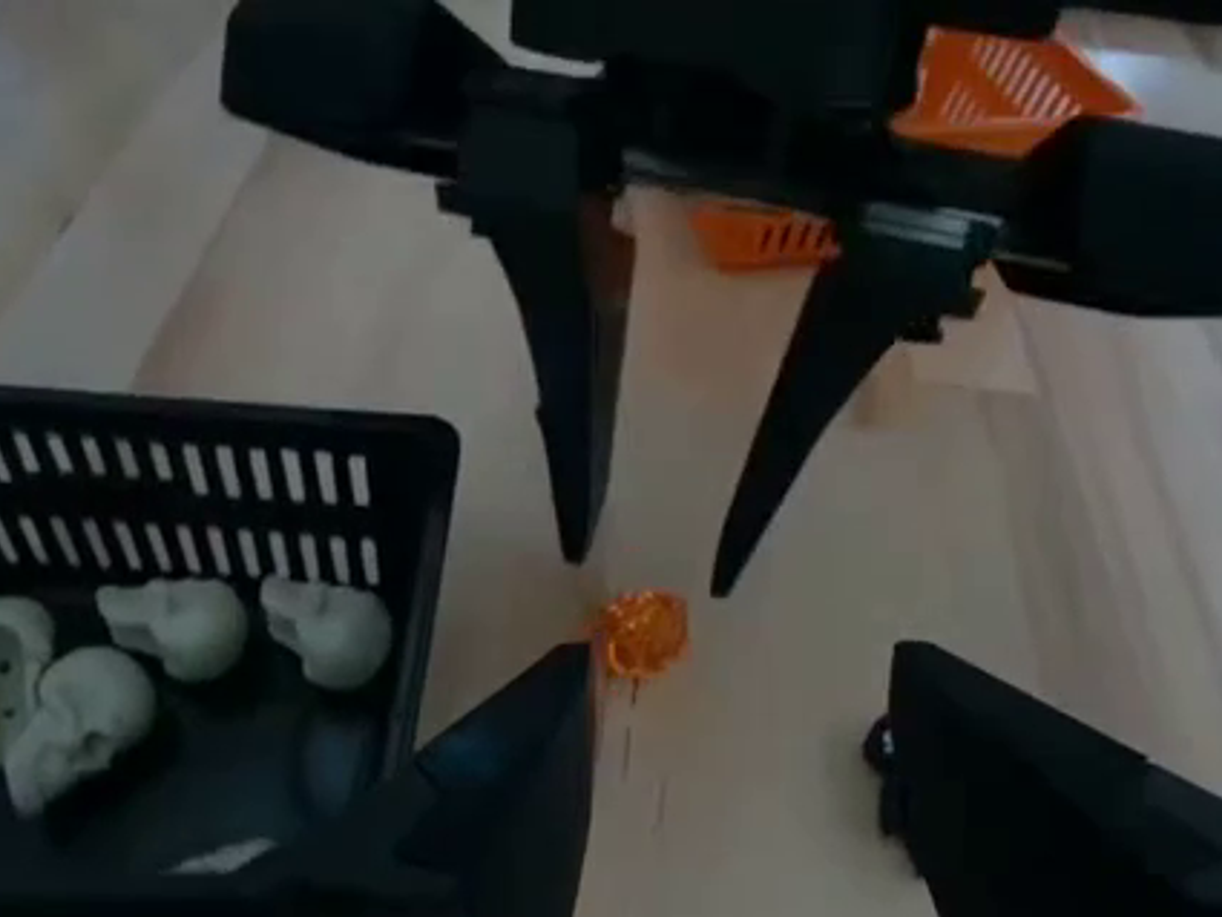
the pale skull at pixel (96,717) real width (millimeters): 19
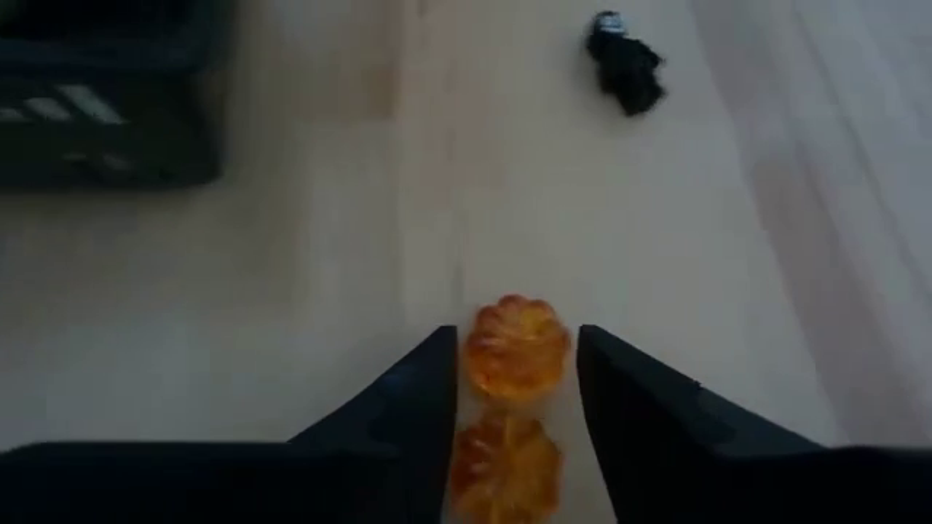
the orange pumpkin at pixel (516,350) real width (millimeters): 21
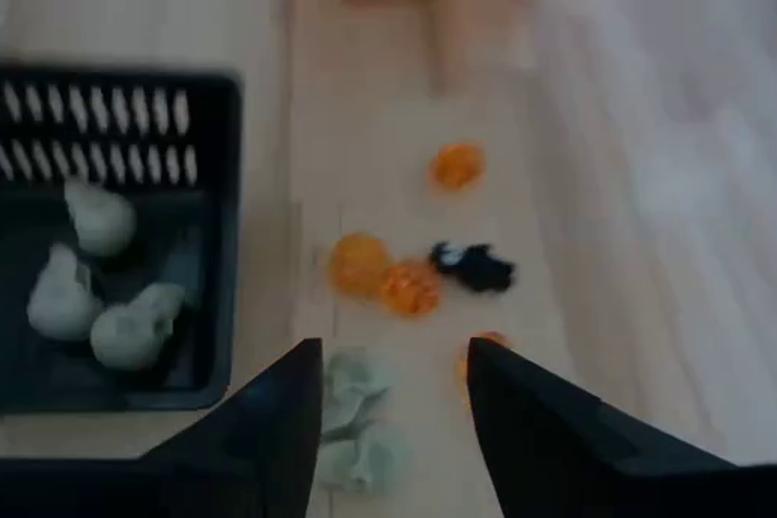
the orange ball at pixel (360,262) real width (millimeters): 21
